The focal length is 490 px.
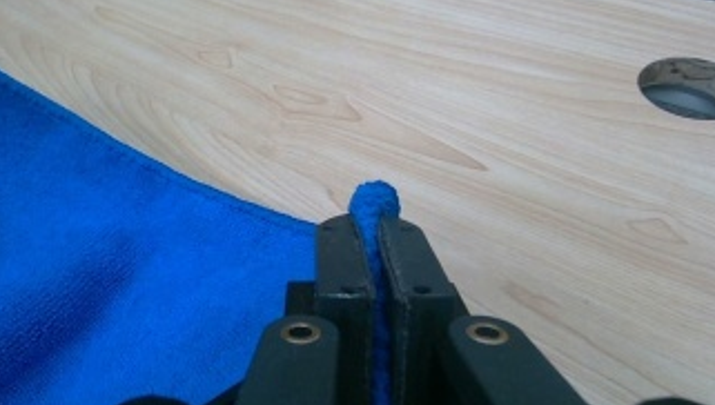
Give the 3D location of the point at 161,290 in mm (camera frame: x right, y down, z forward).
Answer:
(-76, 34, 180)

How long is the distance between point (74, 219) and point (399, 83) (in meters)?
0.18

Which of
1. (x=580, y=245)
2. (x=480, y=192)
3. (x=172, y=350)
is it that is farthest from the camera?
(x=480, y=192)

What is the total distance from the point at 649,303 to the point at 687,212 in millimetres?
51

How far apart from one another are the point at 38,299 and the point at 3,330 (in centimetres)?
1.5

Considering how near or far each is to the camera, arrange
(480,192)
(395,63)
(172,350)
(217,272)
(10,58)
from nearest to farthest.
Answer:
(172,350) < (217,272) < (480,192) < (395,63) < (10,58)

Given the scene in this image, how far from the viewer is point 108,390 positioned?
156 millimetres

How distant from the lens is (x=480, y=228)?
0.21m

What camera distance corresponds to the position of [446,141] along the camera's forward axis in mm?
249

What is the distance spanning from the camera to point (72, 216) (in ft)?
0.64

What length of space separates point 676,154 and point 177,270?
22.7 centimetres

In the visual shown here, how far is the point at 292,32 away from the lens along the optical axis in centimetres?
32.3

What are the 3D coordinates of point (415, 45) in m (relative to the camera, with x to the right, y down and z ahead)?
(0.035, -0.095, 0.302)

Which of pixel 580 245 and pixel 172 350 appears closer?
pixel 172 350

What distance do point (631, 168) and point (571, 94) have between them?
0.05 meters

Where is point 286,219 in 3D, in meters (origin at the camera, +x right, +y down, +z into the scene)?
(-0.030, 0.007, 0.204)

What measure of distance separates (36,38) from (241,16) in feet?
0.52

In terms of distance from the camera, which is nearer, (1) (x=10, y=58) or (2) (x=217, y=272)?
(2) (x=217, y=272)

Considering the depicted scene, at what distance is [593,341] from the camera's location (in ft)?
0.59

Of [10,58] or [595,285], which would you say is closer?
[595,285]

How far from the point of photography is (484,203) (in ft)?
0.73

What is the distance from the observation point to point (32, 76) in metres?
0.32

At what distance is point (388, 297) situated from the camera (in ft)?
0.28
